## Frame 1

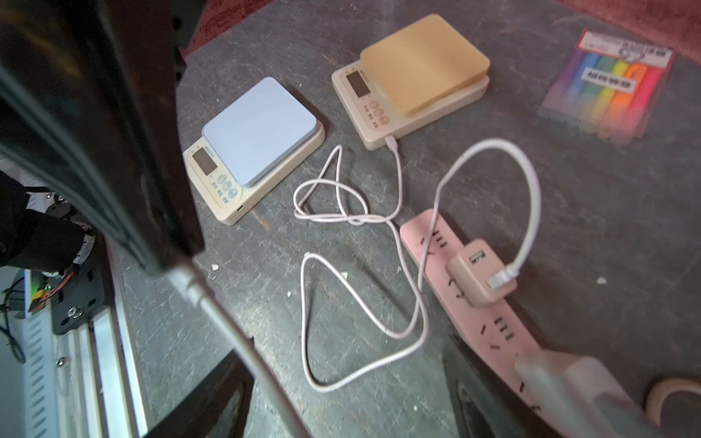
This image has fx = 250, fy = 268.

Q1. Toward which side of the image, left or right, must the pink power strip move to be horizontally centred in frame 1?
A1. Left

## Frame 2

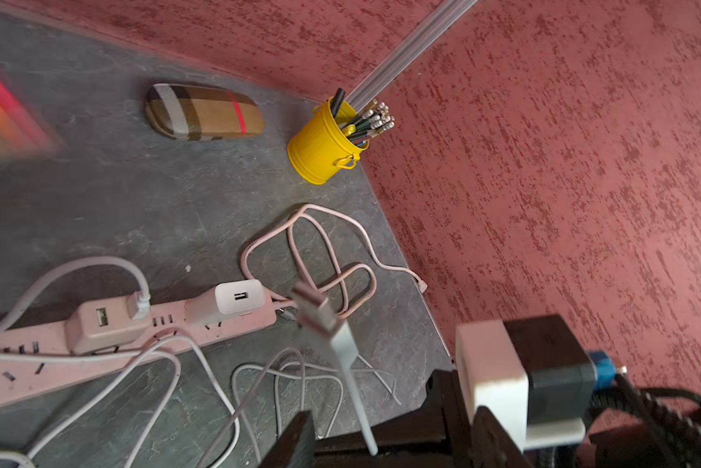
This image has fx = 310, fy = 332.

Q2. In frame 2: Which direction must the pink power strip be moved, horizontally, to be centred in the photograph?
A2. Right

